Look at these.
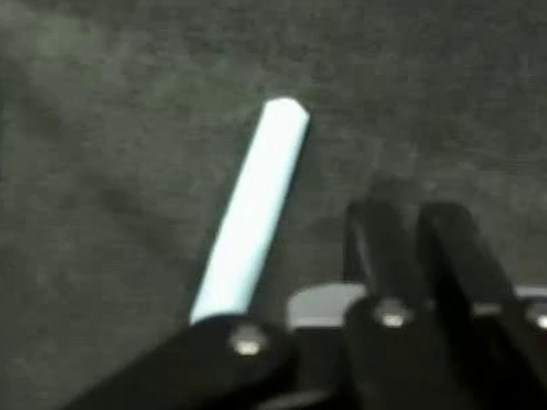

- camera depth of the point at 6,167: 18 cm
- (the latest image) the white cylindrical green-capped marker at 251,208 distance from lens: 18 cm
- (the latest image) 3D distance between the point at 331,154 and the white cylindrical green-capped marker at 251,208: 2 cm
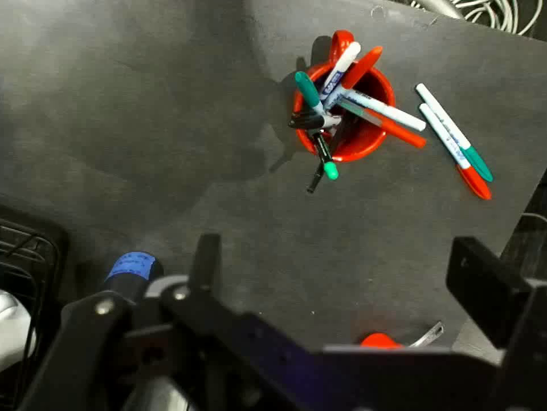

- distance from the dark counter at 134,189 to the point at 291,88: 21 cm
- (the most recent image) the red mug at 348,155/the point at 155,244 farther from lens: The point at 155,244
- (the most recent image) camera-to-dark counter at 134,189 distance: 48 cm
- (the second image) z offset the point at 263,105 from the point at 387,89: 8 cm
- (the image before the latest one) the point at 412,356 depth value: 12 cm
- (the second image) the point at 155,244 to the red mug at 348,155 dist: 27 cm
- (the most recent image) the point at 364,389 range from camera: 7 cm
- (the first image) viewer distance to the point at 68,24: 17 cm
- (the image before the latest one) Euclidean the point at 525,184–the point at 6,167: 10 cm
